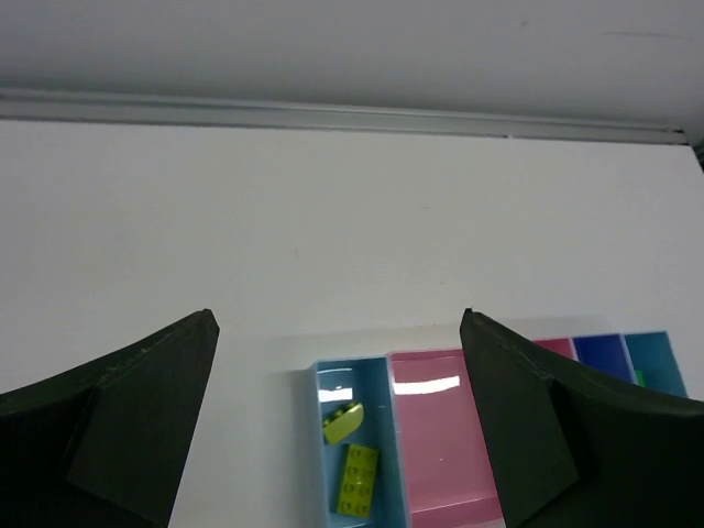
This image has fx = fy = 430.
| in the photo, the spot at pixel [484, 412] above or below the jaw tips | below |
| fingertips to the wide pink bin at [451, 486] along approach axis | 33 mm |
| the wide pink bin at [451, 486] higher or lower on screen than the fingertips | lower |
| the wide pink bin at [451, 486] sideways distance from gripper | right: 111 mm |
